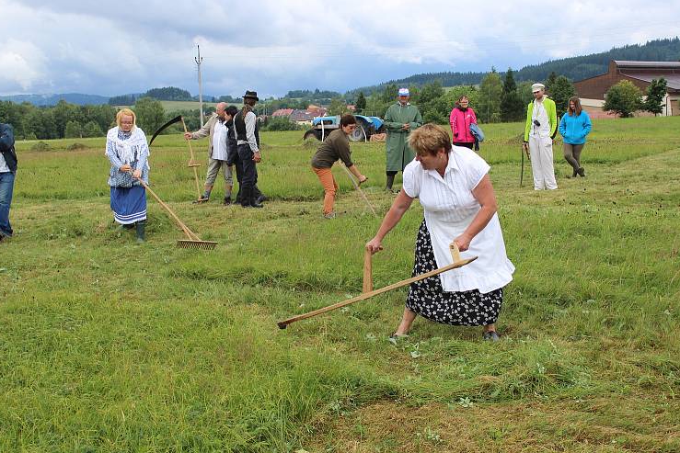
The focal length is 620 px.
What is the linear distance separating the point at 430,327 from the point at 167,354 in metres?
2.10

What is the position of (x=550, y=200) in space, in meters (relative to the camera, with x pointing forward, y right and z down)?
(10.30, 3.52, -0.43)

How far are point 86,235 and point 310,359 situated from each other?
242 inches

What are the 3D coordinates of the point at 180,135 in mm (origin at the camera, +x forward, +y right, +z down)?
(45139, -11590, -6632)

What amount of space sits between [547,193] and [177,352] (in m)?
8.55

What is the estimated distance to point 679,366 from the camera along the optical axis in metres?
4.17

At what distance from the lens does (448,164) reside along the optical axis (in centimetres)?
438

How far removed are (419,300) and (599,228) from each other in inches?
144

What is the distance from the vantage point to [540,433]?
11.0 ft

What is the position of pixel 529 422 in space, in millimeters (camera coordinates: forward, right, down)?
(3460, 1066, 1102)

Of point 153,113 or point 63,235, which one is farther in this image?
point 153,113

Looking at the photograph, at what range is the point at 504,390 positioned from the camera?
12.6 feet

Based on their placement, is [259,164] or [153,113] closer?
[259,164]

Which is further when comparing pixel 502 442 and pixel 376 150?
pixel 376 150

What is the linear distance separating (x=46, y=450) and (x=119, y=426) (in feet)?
1.19

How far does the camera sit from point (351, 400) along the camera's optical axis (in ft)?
12.5

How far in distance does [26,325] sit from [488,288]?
3.56 metres

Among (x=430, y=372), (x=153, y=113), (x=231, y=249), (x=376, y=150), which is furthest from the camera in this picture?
(x=153, y=113)

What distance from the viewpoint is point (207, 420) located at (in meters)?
3.41

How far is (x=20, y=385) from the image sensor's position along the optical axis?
12.8 ft

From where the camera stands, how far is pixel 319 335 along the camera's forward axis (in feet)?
15.9

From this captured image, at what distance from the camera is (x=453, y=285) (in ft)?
14.9

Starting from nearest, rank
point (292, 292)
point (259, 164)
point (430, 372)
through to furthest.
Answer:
point (430, 372)
point (292, 292)
point (259, 164)
